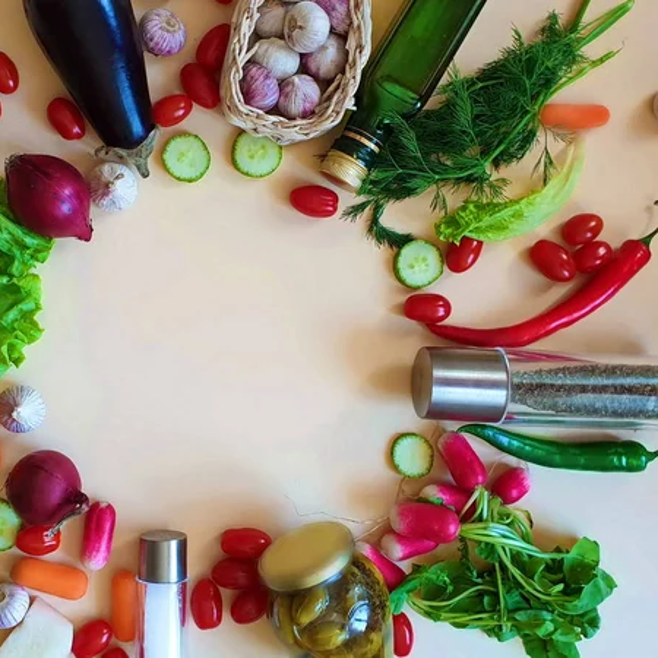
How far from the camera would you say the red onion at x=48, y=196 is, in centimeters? The depth is 68.3 cm.
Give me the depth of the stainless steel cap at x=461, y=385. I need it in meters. I'd estimate 0.711 m.
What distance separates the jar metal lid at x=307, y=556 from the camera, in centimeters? Maybe 69.8 cm.
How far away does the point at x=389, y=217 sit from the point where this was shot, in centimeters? The camera is 74.3 cm from the point at x=389, y=217.
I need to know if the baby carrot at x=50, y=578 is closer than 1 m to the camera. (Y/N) Y
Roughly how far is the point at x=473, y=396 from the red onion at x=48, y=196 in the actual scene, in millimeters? 281 mm
